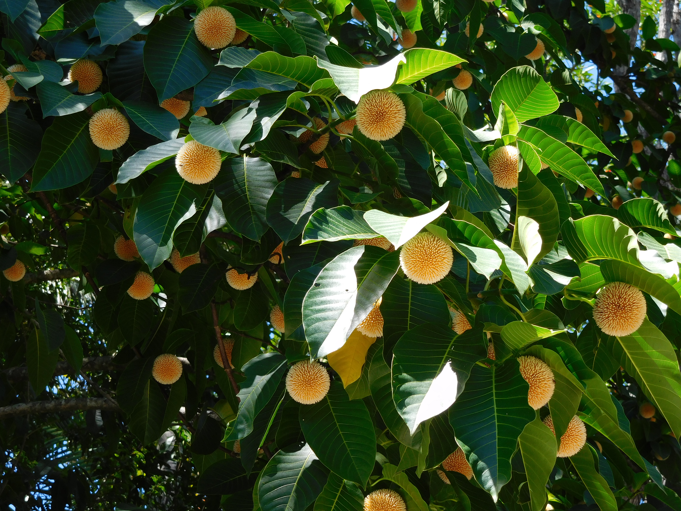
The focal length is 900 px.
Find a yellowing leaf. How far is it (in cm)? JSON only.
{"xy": [351, 357], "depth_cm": 97.9}
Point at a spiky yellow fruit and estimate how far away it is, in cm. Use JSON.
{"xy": [620, 309], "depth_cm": 91.8}
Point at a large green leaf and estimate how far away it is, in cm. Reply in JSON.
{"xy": [492, 420], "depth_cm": 84.1}
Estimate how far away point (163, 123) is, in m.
1.055
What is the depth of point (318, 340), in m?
0.827
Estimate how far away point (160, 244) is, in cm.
97.6
